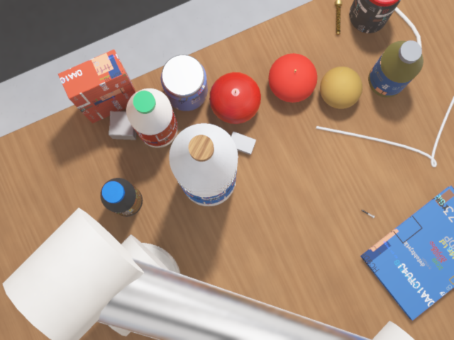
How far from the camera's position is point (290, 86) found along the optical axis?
1.088 meters

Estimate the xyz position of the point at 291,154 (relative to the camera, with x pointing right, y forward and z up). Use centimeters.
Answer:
(10.5, 114.1, 2.5)

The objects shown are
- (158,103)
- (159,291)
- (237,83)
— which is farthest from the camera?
(237,83)

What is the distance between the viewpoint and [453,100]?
1148 millimetres

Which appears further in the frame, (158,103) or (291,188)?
(291,188)

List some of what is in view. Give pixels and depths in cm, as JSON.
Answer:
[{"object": "bottle", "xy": [204, 163], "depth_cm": 85.2}]

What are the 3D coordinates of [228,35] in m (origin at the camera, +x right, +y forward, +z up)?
(0.003, 1.934, 0.369)

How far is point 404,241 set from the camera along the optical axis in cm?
110.8

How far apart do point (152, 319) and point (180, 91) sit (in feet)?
1.465

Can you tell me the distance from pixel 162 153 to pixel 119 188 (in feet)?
0.542

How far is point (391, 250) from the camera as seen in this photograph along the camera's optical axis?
110.6 centimetres

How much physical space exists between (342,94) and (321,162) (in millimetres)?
118

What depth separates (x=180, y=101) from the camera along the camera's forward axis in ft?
3.546

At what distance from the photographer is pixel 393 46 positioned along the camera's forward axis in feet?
3.415

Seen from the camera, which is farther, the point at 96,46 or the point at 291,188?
the point at 96,46

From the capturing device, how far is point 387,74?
3.449 ft

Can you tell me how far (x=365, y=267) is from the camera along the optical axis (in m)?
1.117

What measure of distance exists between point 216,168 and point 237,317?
207mm
